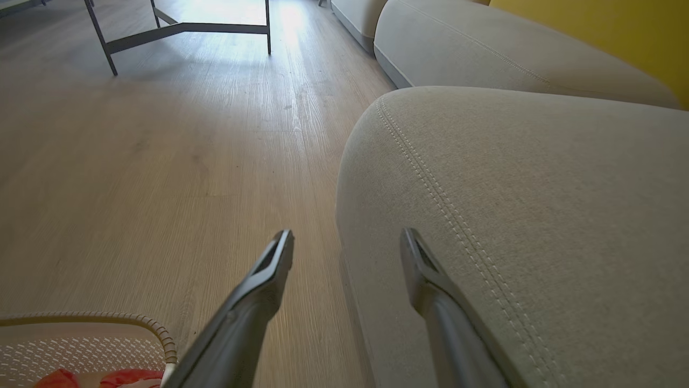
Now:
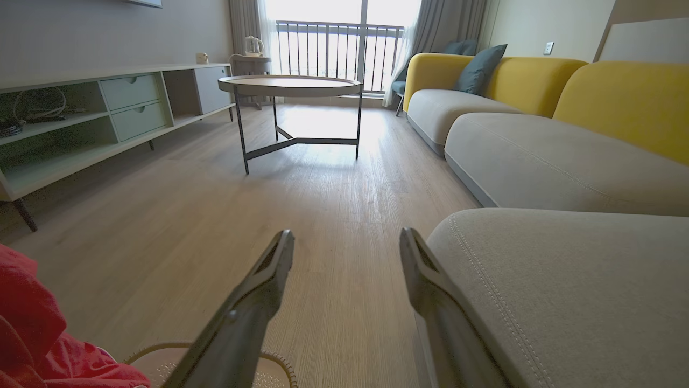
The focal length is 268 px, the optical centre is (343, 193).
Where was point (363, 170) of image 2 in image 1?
[278, 68]
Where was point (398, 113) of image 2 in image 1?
[321, 2]
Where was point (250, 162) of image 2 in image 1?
[116, 57]
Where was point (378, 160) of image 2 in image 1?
[297, 57]
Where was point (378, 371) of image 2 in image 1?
[297, 297]
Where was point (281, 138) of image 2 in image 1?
[162, 24]
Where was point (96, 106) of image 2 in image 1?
out of view
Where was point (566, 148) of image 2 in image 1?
[505, 32]
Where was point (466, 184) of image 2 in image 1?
[396, 83]
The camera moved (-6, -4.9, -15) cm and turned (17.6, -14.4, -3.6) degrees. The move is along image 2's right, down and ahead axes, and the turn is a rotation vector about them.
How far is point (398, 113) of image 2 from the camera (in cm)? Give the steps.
In image 1: (321, 2)
Lens distortion: small
With the camera's turn undone = (321, 2) rotated by (-17.6, 14.4, 3.6) degrees = (396, 106)
Shift in y = 106 − 113 = -7 px, too small to triangulate
Estimated depth ≈ 319.9 cm
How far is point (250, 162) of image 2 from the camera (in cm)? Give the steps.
In image 1: (116, 57)
Lens distortion: too large to triangulate
Estimated depth ≈ 166.2 cm
